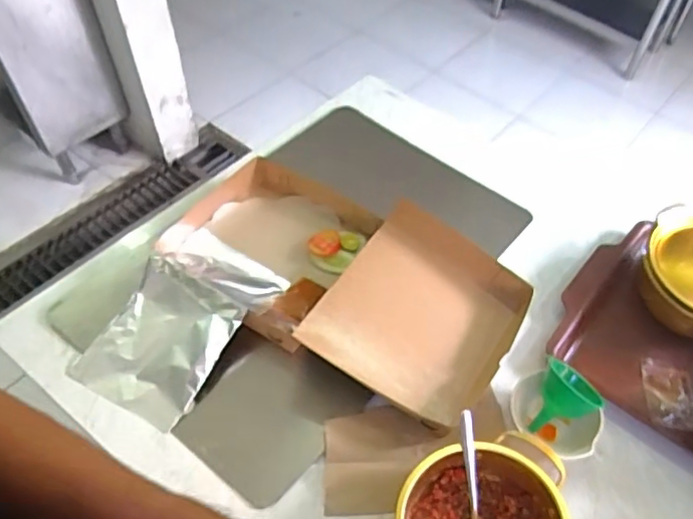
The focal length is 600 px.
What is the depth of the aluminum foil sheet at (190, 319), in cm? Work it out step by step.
Edge pixels: (234, 250), (120, 407)
Real span ≈ 24.4 cm
Span in pixels = √((234 - 120)² + (407 - 250)²) = 194 px
Depth = focal length × real span / span in pixels = 600 × 24.4 / 194 = 75.5 cm
